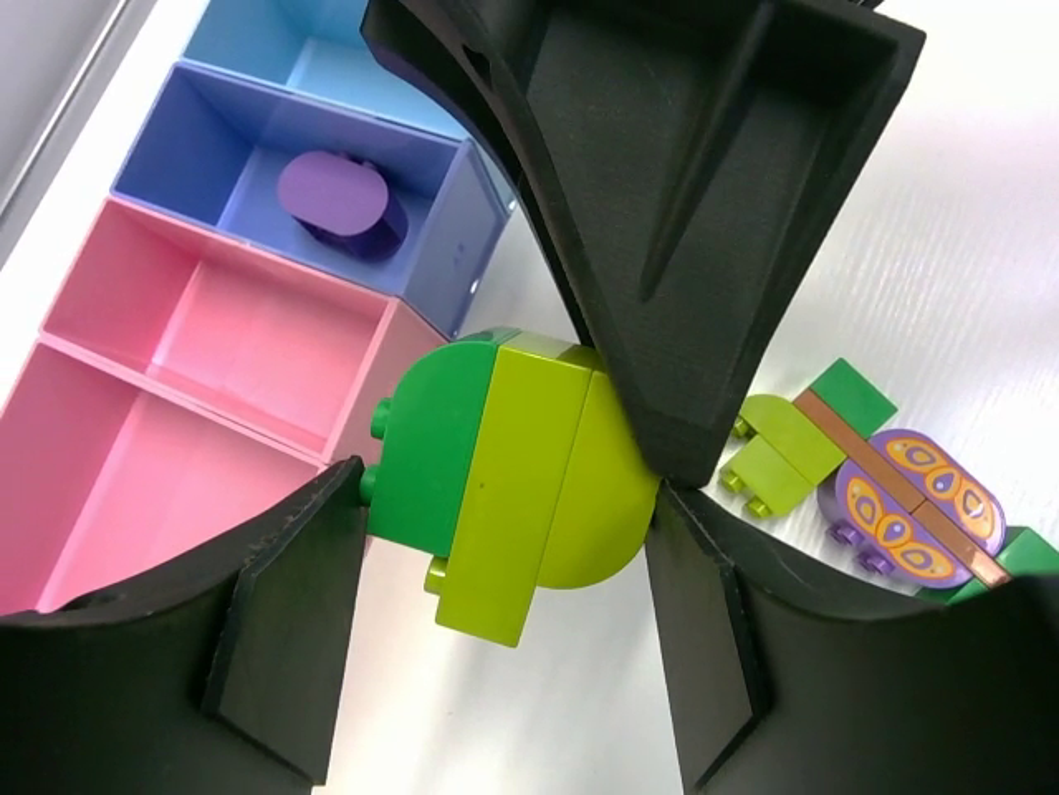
Q1. Asked which side of the green brick @ x=839, y=385 the green lego @ x=427, y=423 is on, which answer would be the truth, left or right?
A1. left

Q2. Considering only the green lego @ x=427, y=423 and the green brick @ x=839, y=385, is the green lego @ x=427, y=423 in the foreground or the background?
A2. the foreground

Q3. If a tape measure were stretched from the green lego @ x=427, y=423 to the green brick @ x=839, y=385, which way would it unroll in the image, right or left?
A3. right

Q4. Would the green lego @ x=427, y=423 take up more of the picture if it were relocated to the green brick @ x=839, y=385's position?
A4. no

